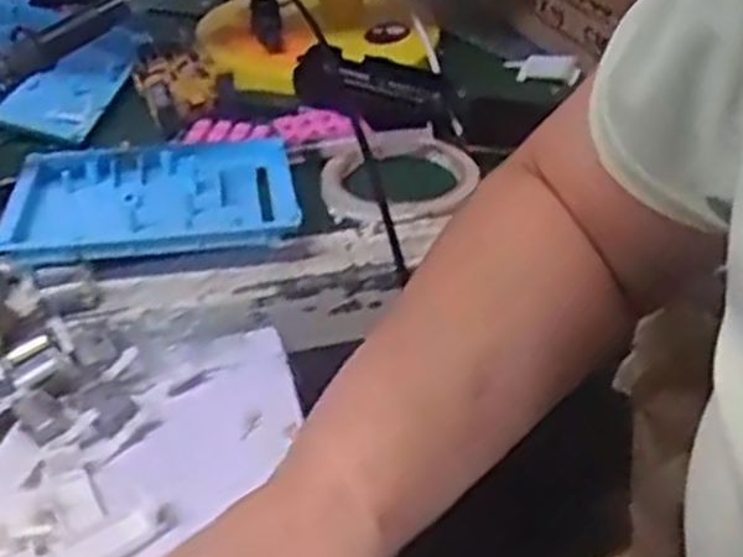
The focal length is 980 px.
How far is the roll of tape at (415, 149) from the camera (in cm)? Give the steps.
Edges: (320, 185), (479, 169)
Real size ~ 10.1 cm
Size in the image = sqrt((479 - 320)**2 + (185 - 169)**2) = 160 px
Depth = focal length * real size / size in the image = 980 * 10.1 / 160 = 61.9 cm
